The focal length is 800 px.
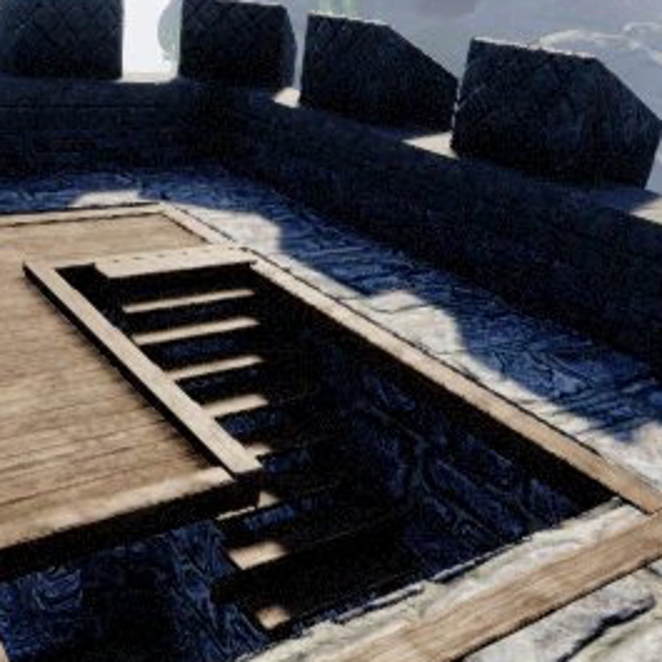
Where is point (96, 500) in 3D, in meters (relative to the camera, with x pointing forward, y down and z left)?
(3.67, 0.81, 1.12)

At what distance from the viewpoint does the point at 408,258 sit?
26.1ft

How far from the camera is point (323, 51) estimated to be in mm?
9086

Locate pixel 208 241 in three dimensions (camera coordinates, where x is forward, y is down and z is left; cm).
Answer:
(758, -85, 119)

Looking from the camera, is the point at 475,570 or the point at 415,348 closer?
the point at 475,570

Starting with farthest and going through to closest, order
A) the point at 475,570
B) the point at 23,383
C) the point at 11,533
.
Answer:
the point at 23,383 → the point at 475,570 → the point at 11,533

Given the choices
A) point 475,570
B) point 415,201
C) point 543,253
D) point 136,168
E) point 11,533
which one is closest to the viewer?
point 11,533

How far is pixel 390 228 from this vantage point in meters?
8.23

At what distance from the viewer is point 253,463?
4103 mm

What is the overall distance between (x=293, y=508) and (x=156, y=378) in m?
3.30

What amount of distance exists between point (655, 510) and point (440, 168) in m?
4.12

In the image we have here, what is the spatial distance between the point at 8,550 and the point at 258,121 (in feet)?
24.2

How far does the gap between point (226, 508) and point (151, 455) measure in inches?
20.1

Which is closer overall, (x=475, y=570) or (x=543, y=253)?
(x=475, y=570)

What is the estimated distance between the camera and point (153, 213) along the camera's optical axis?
8.23m

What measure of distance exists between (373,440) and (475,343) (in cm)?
116

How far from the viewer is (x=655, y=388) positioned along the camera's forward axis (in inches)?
231

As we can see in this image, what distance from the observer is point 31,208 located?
794cm

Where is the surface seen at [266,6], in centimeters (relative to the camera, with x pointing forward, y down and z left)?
(1022, -407, 86)

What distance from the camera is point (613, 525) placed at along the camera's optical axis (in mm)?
4210

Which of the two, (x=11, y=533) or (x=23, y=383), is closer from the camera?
(x=11, y=533)

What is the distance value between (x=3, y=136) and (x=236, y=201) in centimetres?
274

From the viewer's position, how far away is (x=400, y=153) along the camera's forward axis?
26.1 feet
